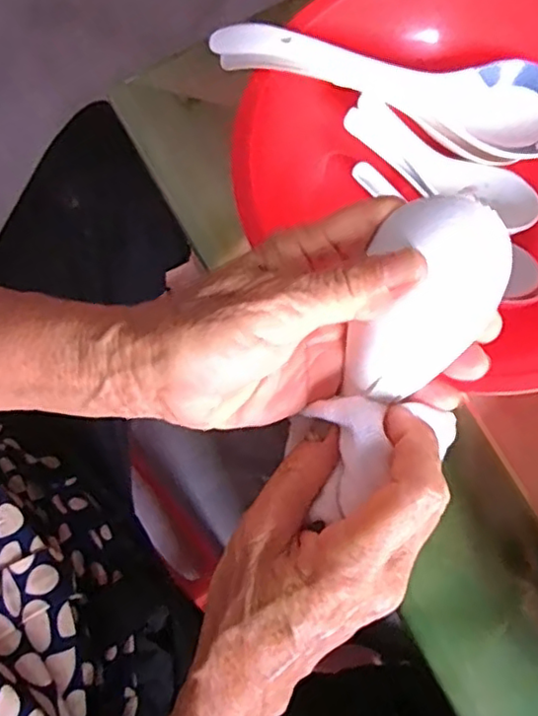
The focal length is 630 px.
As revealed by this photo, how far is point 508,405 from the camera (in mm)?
374

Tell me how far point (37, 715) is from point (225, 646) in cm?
11.1

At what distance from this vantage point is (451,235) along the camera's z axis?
0.721 ft

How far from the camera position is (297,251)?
23.1 centimetres

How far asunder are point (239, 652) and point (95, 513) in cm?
21.0

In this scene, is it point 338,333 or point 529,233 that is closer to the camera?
point 338,333

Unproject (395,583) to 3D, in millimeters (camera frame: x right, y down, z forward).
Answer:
(47, 84, 237)

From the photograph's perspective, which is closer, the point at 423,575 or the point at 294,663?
the point at 294,663

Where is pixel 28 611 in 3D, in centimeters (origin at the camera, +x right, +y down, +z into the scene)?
(-12.2, 12.9, 32.7)

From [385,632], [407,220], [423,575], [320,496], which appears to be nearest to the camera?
[407,220]

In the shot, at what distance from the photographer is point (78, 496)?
1.379 feet

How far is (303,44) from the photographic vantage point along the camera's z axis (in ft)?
1.126

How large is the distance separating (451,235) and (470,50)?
22.6cm

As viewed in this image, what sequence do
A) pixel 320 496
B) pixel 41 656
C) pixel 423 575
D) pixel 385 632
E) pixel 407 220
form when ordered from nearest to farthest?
pixel 407 220 < pixel 320 496 < pixel 41 656 < pixel 423 575 < pixel 385 632

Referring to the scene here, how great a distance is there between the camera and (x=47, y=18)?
1395 millimetres

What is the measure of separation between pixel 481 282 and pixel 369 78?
189 mm

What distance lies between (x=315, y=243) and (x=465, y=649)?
0.257 meters

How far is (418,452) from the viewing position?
22.4 cm

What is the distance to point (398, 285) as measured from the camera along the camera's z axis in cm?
21.4

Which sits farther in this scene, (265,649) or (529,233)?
(529,233)

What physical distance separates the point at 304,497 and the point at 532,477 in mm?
190

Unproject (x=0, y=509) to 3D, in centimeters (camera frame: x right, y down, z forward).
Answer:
(-14.0, 7.9, 33.7)

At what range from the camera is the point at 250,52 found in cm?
33.9
